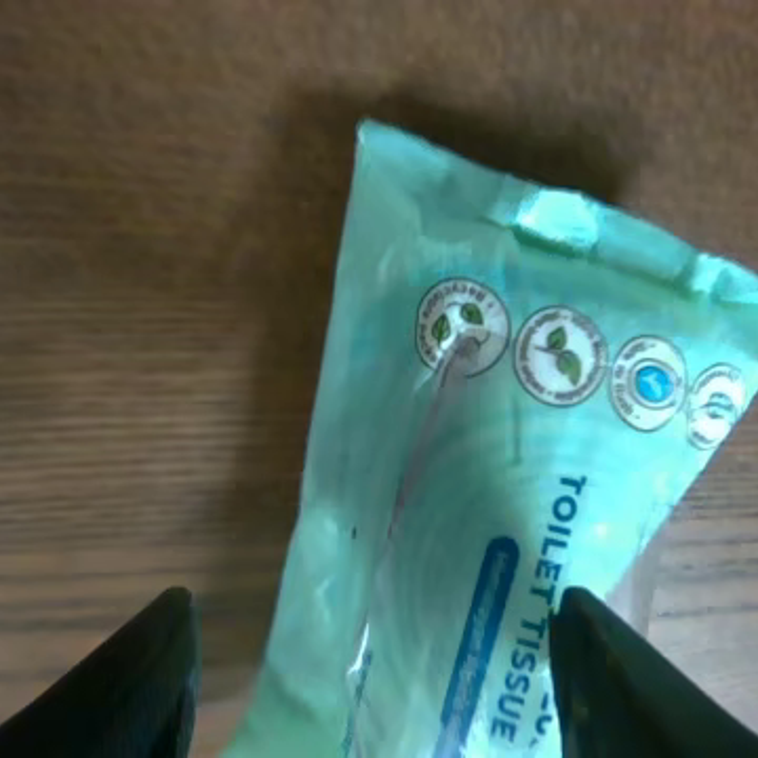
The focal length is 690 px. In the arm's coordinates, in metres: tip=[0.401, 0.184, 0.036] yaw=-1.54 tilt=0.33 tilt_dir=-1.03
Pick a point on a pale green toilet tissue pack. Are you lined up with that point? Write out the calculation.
Pale green toilet tissue pack: pixel (542, 485)
Where the gripper would land: (338, 575)
Error right in the picture ≈ 0.026 m
Error up in the picture ≈ 0.019 m
Picture right, in the arm's axes = (cos(yaw), sin(yaw)) = (cos(-1.54), sin(-1.54)) = (0.031, -1.000)
Picture up, in the arm's axes = (-sin(yaw), cos(yaw)) = (1.000, 0.031)
Move = error right × picture right + error up × picture up = 0.026 × (0.031, -1.000) + 0.019 × (1.000, 0.031) = (0.020, -0.025) m
New position = tip + move = (0.401, 0.184) + (0.020, -0.025) = (0.421, 0.159) m
Length of the move = √(0.020² + (-0.025)²) = 0.032 m
Lined up (within 0.02 m)? 0.032 ≥ 0.02, so no
